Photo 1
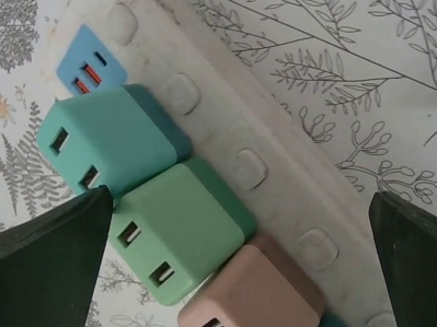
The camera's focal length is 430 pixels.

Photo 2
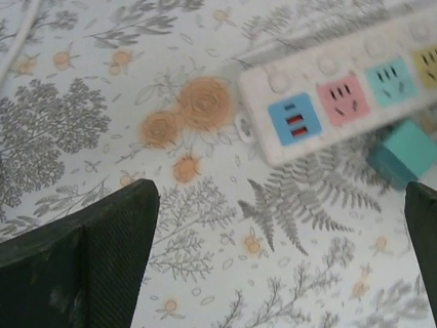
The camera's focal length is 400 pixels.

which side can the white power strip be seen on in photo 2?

right

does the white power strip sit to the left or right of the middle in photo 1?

right

